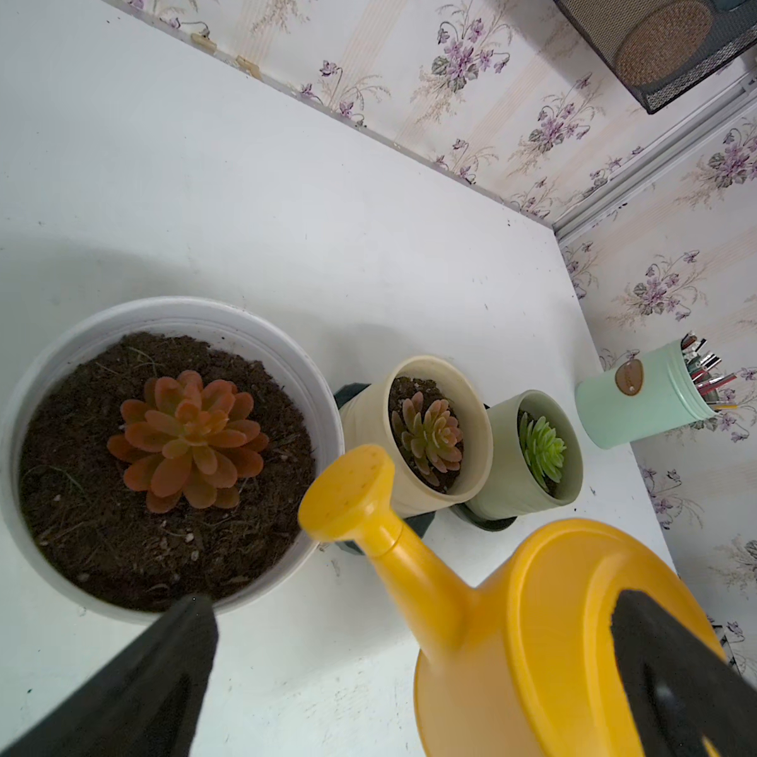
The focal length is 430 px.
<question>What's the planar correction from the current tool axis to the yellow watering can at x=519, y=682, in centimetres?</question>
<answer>Right 3.3 cm / down 6.0 cm</answer>
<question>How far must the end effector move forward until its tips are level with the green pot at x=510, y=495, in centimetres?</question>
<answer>22.4 cm</answer>
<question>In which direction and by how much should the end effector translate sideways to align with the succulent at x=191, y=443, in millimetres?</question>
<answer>Left 95 mm</answer>
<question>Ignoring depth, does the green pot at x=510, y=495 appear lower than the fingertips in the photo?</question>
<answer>No</answer>
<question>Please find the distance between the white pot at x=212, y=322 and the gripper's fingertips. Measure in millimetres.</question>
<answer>176 mm</answer>
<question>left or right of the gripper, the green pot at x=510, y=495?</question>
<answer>Right</answer>
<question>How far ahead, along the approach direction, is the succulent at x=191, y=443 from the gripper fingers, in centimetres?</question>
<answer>8.6 cm</answer>
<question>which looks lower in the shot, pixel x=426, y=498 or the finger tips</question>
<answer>The finger tips</answer>
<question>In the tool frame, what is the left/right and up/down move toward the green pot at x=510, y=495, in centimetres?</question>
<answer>Right 8.2 cm / down 16.9 cm</answer>
